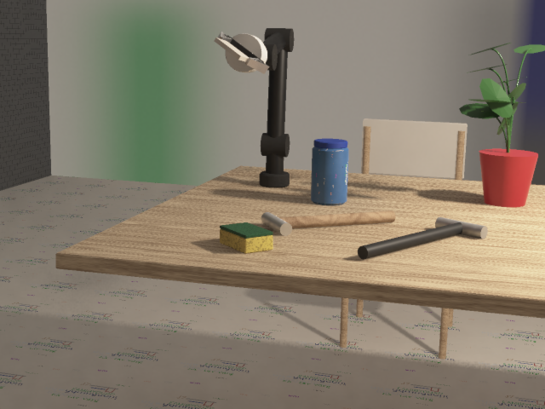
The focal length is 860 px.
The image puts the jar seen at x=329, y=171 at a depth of 2.02 metres.
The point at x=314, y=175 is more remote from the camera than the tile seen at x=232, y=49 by 0.28 metres.
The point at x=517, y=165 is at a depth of 2.03 metres.
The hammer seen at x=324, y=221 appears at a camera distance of 1.80 metres.
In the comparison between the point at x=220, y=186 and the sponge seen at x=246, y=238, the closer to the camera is the sponge seen at x=246, y=238.
